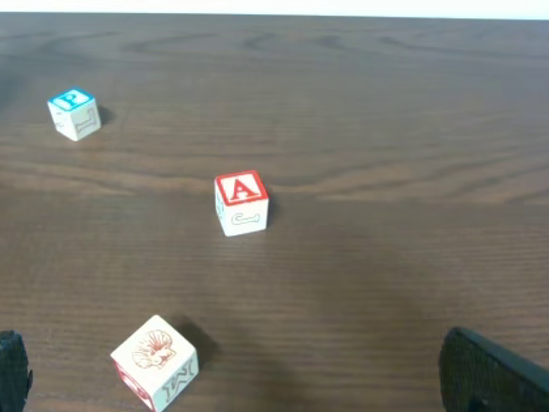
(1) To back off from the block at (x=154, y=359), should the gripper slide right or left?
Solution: right
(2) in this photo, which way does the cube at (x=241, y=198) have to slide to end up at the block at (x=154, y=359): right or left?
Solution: left
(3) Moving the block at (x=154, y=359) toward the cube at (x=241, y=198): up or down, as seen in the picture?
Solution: up
